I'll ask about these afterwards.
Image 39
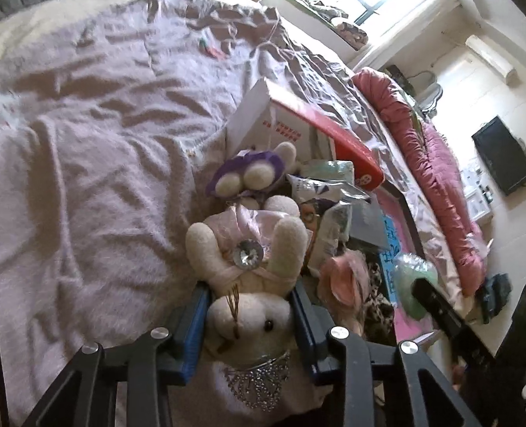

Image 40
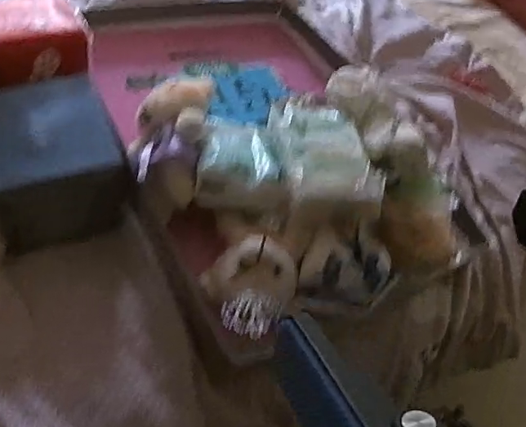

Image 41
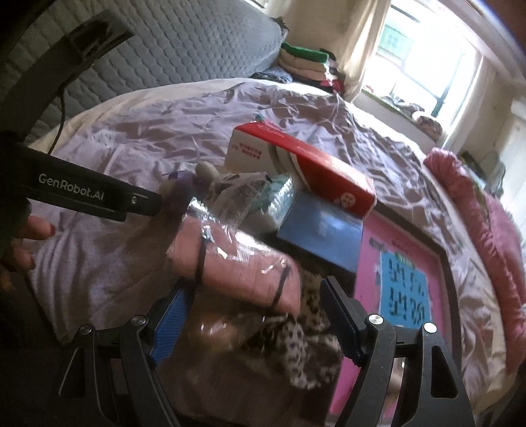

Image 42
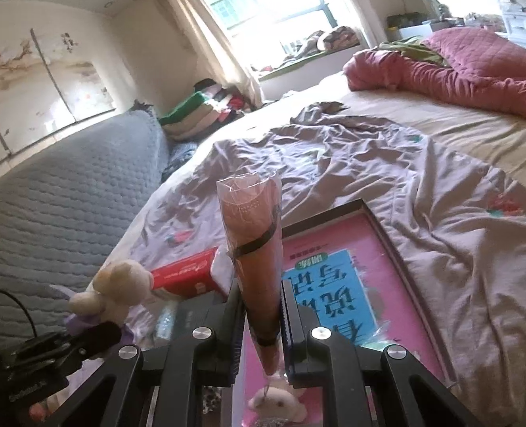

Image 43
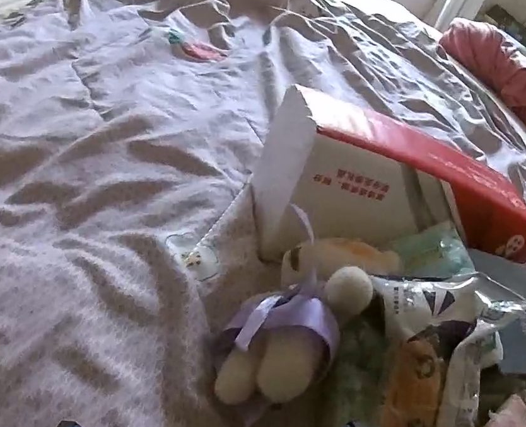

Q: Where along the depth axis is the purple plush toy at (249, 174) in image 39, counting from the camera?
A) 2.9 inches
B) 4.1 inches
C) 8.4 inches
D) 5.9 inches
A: D) 5.9 inches
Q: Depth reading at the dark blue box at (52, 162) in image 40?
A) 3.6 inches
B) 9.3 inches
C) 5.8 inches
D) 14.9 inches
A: B) 9.3 inches
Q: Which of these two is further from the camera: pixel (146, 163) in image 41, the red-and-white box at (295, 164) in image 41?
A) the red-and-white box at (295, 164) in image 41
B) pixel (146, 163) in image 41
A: B) pixel (146, 163) in image 41
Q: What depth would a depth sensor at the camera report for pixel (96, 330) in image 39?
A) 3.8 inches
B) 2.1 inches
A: A) 3.8 inches
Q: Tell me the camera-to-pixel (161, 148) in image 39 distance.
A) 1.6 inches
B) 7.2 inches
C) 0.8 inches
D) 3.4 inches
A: B) 7.2 inches
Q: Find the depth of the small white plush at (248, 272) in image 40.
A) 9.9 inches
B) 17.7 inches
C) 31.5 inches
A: A) 9.9 inches
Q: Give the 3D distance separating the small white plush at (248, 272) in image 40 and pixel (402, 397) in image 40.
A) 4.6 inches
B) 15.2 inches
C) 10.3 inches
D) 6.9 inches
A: D) 6.9 inches
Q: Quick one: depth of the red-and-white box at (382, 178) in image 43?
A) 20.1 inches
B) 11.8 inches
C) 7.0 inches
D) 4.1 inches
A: C) 7.0 inches
